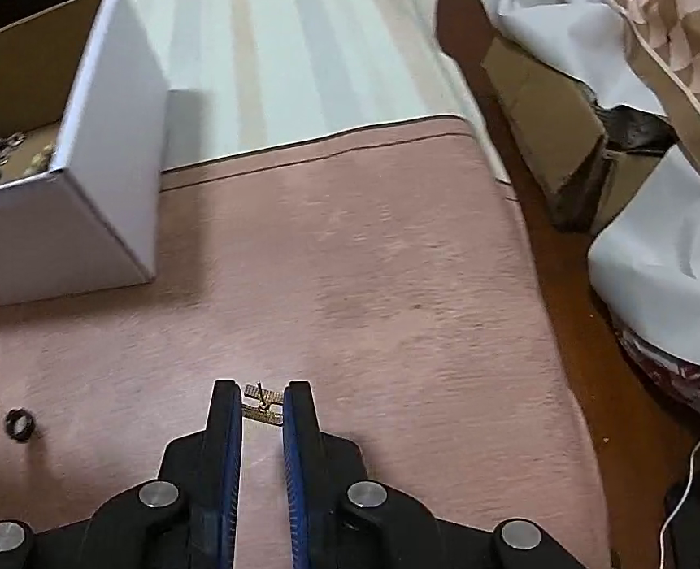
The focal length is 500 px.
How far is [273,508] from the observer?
0.14m

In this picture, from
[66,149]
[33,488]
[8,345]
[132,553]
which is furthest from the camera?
[8,345]

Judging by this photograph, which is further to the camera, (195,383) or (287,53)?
(287,53)

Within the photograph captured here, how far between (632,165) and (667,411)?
31.3 centimetres

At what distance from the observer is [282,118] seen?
0.22 m

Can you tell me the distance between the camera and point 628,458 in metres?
0.53

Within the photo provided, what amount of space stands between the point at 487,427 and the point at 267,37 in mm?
223

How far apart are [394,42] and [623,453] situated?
551 mm

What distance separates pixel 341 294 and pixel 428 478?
7.0cm

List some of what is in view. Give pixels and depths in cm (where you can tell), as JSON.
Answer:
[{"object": "striped cloth", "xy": [306, 41], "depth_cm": 24.6}, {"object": "ring", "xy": [19, 421]}, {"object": "patterned scarf", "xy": [696, 41]}, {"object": "white cable", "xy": [697, 448]}]

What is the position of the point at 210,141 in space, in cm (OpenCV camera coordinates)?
(-6.2, -6.5, 21.6)

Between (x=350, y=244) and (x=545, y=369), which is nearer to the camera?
(x=545, y=369)

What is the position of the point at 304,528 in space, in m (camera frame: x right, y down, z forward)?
(-0.006, 0.039, 0.073)

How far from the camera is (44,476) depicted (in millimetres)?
148

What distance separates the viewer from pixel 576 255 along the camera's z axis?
663 millimetres

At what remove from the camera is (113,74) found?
160mm

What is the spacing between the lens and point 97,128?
0.473 ft

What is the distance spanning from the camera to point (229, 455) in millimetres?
85
